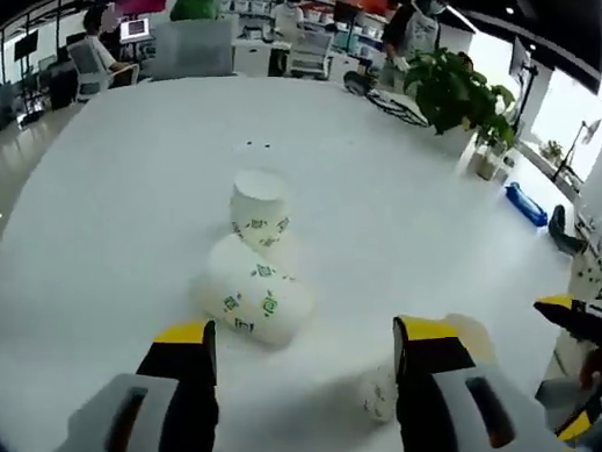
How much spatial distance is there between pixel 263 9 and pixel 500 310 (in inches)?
208.09

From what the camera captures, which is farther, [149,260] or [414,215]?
[414,215]

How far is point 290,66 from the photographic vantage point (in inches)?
92.48

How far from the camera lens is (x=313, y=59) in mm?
2355

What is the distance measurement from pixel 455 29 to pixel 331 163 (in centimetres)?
660.6

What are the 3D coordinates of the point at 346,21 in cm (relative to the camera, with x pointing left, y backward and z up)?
(-69.0, -271.4, 306.7)

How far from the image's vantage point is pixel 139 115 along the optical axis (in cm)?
46.4

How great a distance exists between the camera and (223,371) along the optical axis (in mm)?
172

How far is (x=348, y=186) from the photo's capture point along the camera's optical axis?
0.387m

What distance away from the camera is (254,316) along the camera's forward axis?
0.542ft

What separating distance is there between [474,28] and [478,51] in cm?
62.4

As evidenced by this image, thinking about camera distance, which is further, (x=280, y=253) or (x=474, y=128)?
(x=474, y=128)

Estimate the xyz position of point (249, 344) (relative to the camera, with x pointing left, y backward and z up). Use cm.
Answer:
(4.4, -19.4, -10.4)

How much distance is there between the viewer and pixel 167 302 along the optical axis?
0.664ft

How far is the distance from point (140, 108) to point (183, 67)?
774mm

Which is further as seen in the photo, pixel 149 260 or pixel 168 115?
pixel 168 115

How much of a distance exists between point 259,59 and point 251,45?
189mm

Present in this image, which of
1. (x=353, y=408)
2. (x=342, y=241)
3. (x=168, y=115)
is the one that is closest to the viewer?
(x=353, y=408)

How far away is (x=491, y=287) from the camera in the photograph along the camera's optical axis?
282 millimetres

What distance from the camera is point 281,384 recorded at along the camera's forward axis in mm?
174

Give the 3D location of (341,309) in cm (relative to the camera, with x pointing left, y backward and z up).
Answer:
(-4.0, -23.5, -8.5)

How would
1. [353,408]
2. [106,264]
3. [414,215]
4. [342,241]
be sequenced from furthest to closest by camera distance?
[414,215] → [342,241] → [106,264] → [353,408]

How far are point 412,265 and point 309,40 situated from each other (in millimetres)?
2823
